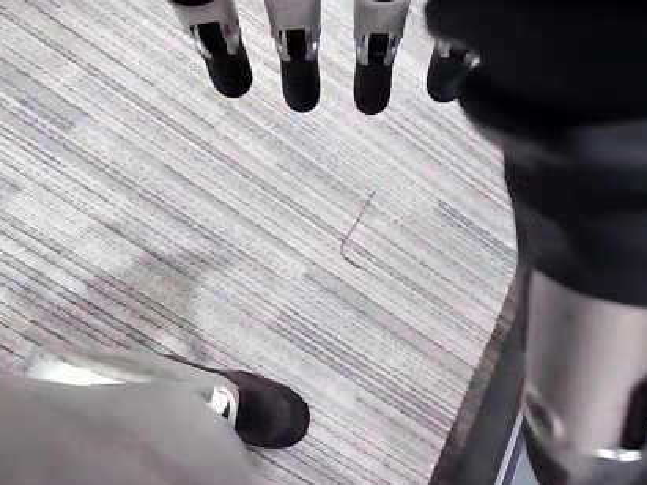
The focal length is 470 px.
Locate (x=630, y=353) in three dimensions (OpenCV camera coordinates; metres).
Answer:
(0.049, 0.017, 0.074)

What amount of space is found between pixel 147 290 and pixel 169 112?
0.216 m

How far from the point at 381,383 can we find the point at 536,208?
0.543 m

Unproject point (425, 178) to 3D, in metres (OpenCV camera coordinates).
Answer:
(0.146, -0.091, 0.663)

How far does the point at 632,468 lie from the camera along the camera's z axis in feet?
0.299

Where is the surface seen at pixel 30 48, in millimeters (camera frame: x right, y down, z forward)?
(-333, -223, 557)

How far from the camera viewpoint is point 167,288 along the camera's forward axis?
1.784 feet

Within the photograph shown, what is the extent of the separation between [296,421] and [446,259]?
28.2 centimetres

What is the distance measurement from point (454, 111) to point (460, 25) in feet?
2.264

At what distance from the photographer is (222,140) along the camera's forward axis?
0.596 meters

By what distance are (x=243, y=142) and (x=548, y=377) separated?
0.558m

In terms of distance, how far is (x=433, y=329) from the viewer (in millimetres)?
612

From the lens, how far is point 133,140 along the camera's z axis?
0.567 meters

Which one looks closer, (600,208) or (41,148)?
(600,208)

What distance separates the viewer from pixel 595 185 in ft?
0.190

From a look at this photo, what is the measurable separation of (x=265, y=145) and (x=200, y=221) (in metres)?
0.128

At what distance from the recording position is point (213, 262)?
1.845 feet

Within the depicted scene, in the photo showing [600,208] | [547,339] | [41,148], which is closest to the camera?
[600,208]

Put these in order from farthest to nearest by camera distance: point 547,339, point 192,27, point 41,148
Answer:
point 41,148 → point 192,27 → point 547,339

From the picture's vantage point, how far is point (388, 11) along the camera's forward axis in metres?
0.135

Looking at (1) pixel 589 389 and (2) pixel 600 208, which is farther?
(1) pixel 589 389

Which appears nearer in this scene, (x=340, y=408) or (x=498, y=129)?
(x=498, y=129)

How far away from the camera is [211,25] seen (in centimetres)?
13.9
